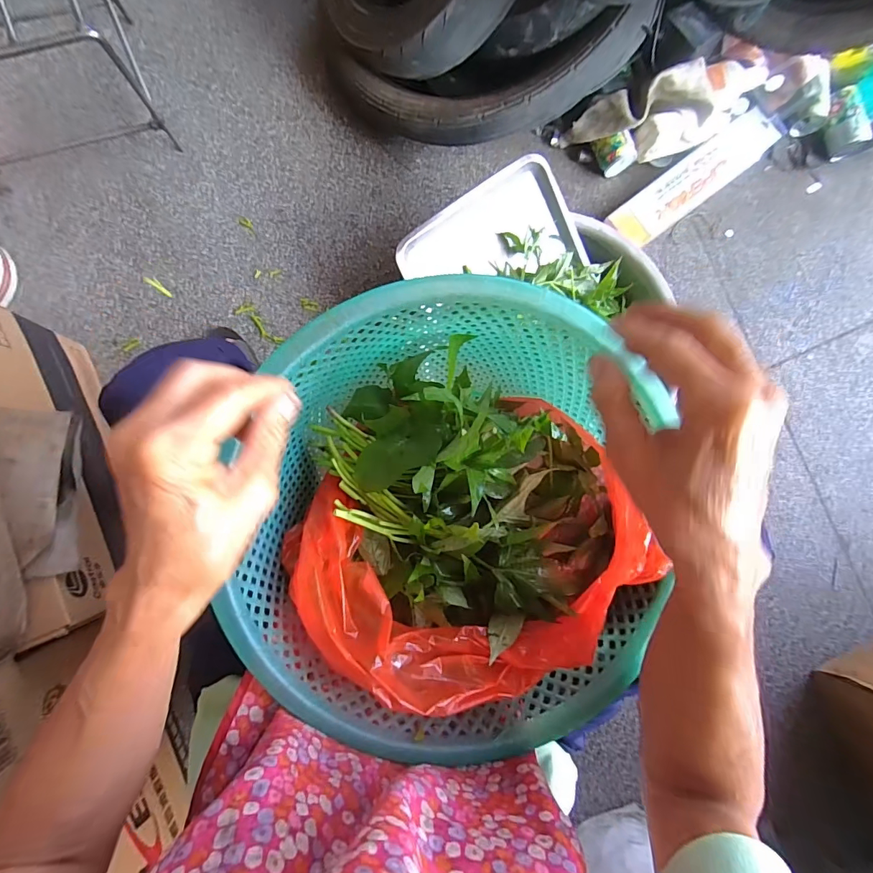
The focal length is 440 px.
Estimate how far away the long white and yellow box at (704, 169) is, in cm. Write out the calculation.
Opposite edges: (621, 235), (771, 121)
Physical size ≈ 35.3 cm
Size in pixels = √((771 − 621)² + (235 − 121)²) = 188 px
Depth = focal length × physical size / size in pixels = 440 × 35.3 / 188 = 82.6 cm
